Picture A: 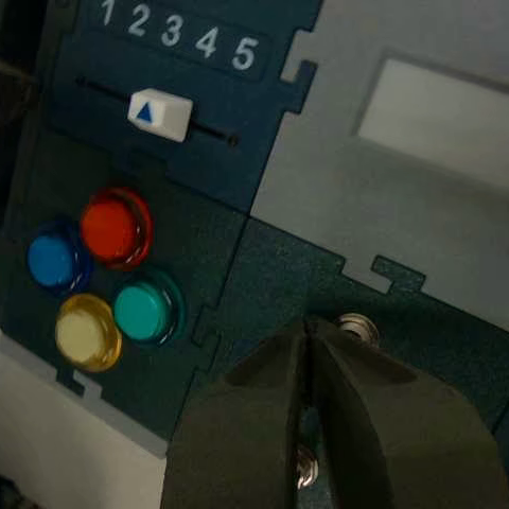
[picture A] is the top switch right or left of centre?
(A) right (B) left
(B) left
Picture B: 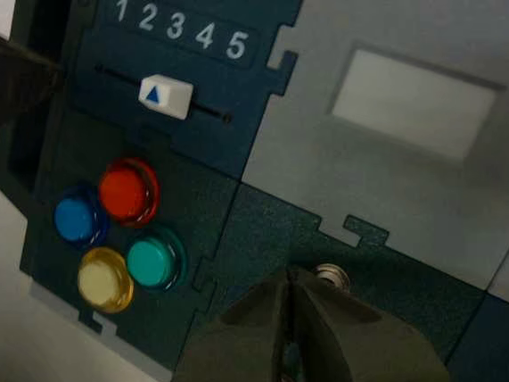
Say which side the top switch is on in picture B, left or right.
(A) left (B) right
(A) left
